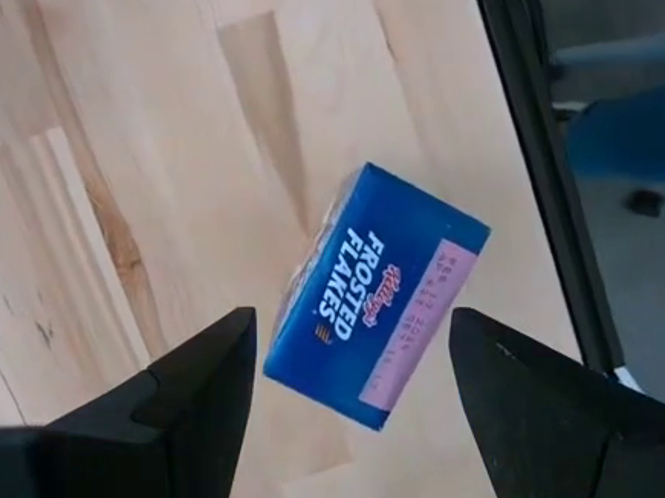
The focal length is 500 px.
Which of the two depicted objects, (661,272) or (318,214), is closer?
(318,214)

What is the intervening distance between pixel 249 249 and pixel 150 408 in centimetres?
21.0

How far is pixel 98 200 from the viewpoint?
0.862 feet

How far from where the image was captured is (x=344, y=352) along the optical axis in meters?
0.149

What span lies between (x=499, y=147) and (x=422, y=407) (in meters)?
0.151

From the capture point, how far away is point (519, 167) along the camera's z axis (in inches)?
10.72

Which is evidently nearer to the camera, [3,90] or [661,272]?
[3,90]

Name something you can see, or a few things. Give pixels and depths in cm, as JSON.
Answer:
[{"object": "blue cereal box", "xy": [376, 294], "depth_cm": 14.8}]

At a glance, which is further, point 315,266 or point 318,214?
point 318,214

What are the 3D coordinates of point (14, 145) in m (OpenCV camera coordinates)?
(-0.171, -0.055, 0.258)

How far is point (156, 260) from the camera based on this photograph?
0.878 ft

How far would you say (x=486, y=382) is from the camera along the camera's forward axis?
0.090 metres

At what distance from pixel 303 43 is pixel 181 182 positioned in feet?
0.323

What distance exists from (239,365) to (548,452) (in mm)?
50

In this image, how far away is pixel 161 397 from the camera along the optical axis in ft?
0.213

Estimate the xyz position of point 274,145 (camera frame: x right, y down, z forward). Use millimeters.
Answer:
(-31, -55, 265)

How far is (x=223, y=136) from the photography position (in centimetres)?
26.3

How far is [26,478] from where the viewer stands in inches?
1.38
